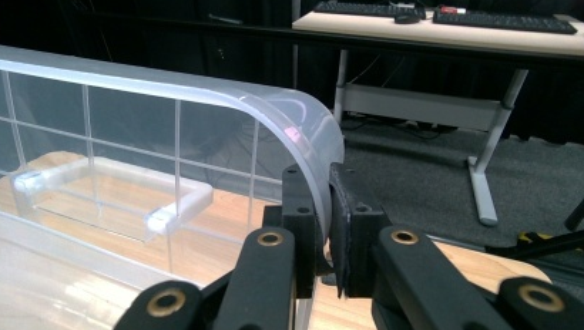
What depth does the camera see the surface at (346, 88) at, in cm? Somewhere near 158.2 cm.
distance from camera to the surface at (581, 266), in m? Somewhere near 1.124 m.
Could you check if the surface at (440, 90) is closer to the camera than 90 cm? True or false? false
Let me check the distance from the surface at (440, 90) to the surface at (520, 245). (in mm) The distance is about 894 mm.
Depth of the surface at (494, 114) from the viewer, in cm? Its depth is about 143.1 cm.
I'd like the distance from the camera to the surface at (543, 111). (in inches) I'd estimate 69.5 in.
